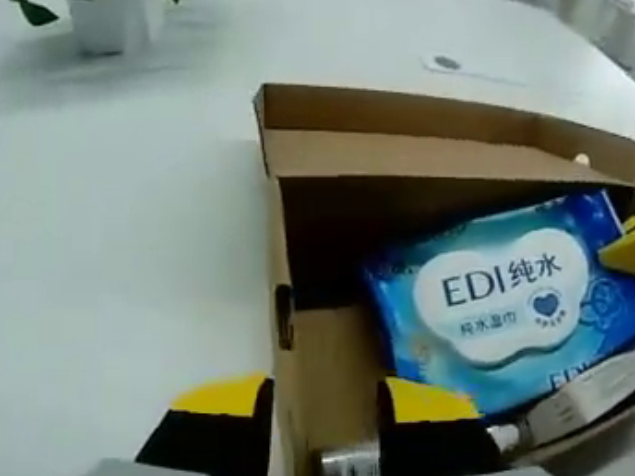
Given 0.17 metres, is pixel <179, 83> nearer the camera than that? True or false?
False.

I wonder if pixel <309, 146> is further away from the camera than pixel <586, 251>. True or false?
True.

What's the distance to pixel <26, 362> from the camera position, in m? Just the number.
0.193

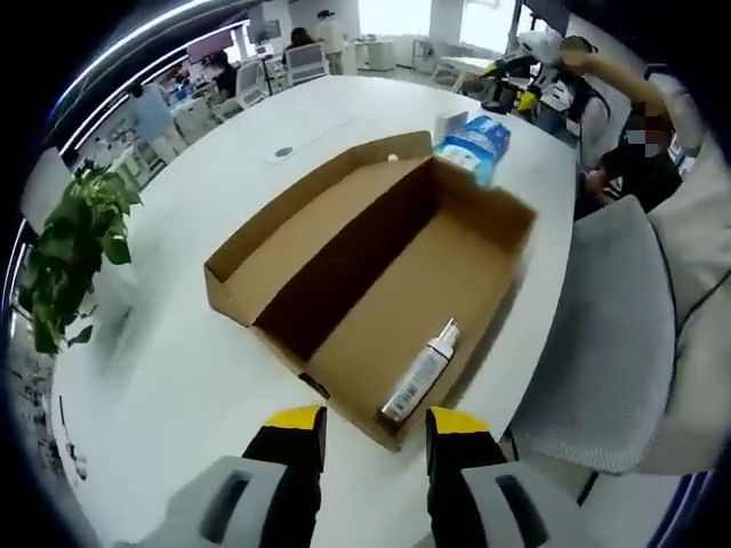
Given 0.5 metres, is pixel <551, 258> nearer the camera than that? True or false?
True.

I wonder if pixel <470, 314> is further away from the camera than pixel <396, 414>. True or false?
True.

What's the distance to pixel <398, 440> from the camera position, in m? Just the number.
0.164

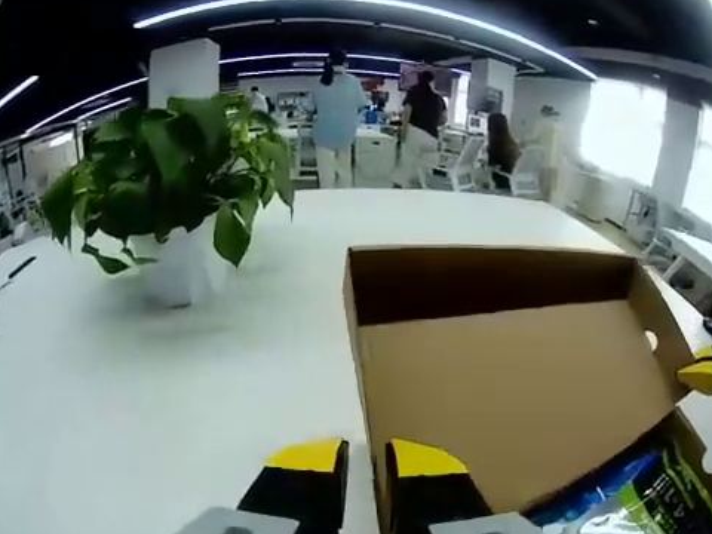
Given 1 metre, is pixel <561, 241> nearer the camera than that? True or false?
True.

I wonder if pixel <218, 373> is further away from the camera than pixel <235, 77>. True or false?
False.

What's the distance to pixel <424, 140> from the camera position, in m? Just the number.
2.694

